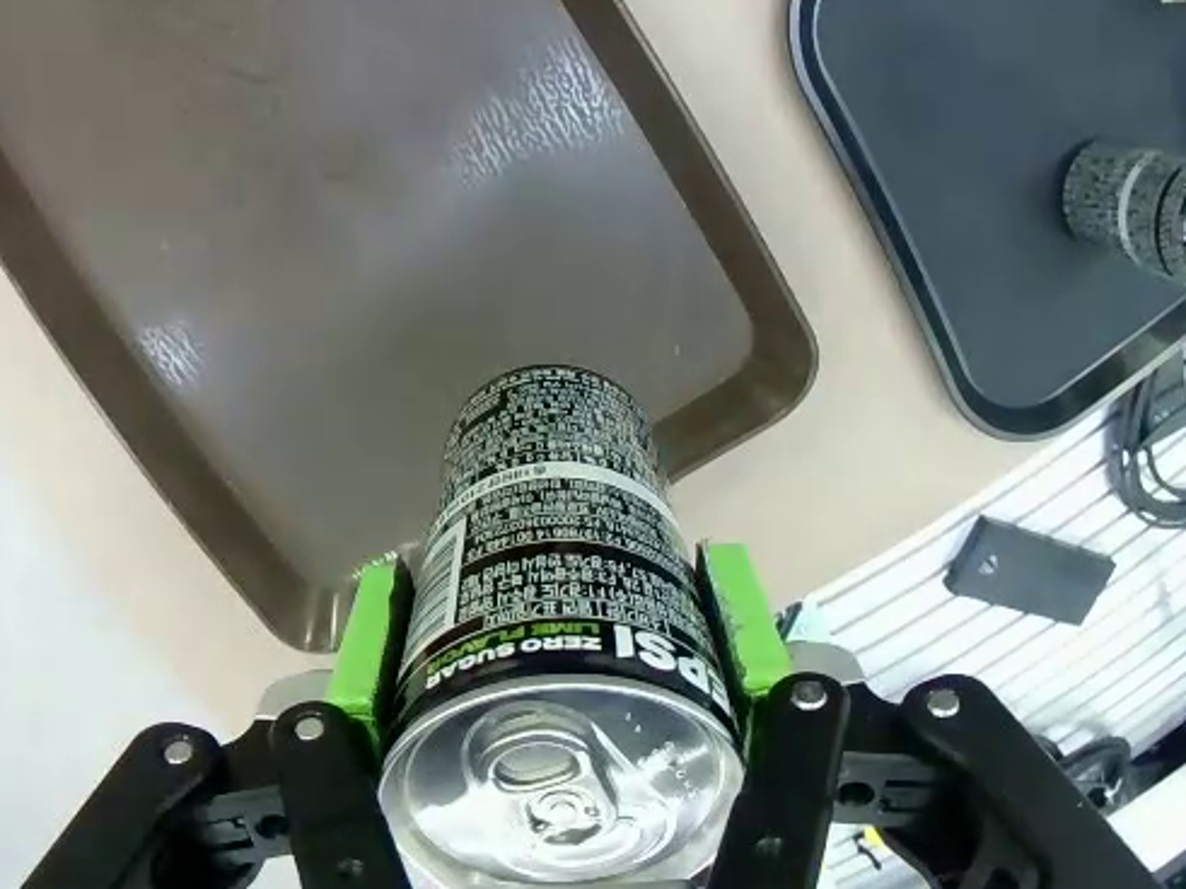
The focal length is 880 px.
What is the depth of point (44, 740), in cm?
47.5
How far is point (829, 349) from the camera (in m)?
0.379
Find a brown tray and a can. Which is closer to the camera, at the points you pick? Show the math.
Brown tray: at (380, 163), depth ≈ 35.7 cm
Can: at (561, 742), depth ≈ 9.8 cm
Comparison: 9.8 < 35.7
Closer: can
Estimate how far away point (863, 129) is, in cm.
34.9
